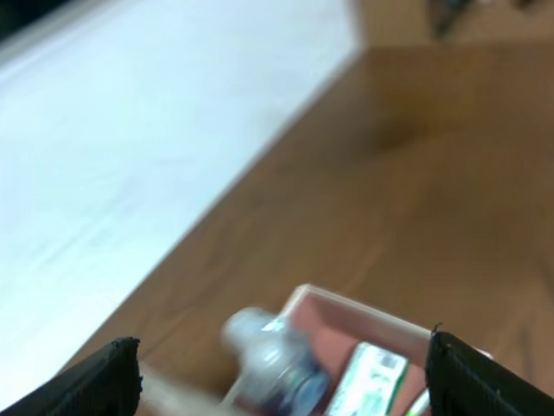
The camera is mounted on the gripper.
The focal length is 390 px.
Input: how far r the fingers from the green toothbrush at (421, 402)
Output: about 0.035 metres
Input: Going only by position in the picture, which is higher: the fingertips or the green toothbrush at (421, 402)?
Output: the fingertips
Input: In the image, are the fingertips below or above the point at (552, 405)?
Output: above
